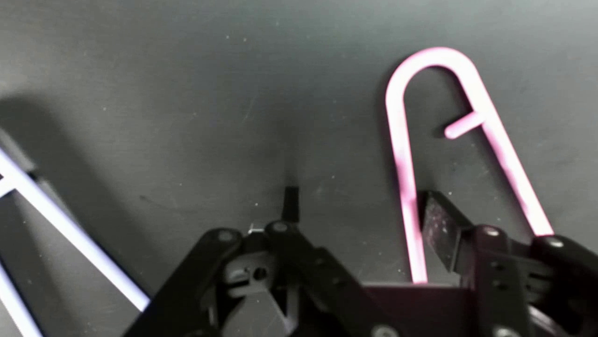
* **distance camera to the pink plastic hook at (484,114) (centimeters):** 15
